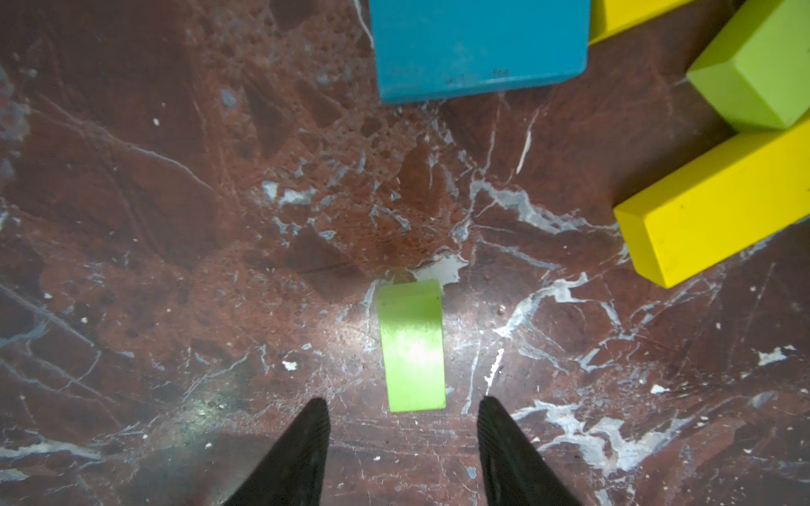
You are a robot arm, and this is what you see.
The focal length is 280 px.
Which way and how far, on each of its three axes, should the hand travel to reach the blue block at [451, 48]? A rough figure will do. Reply in plain English.
0.01 meters to the right, 0.10 meters up and 0.03 meters forward to get there.
Which way and how far, on each of its three axes, should the hand travel to reach the yellow block at [738, 194]? A rough figure will do. Reply in plain English.
0.11 meters to the right, 0.06 meters up and 0.03 meters forward to get there.
What distance lies between the lime green block at [409, 304] and the tips of the gripper? A rough figure will do. Reply in plain English.
My estimate: 0.03 meters.
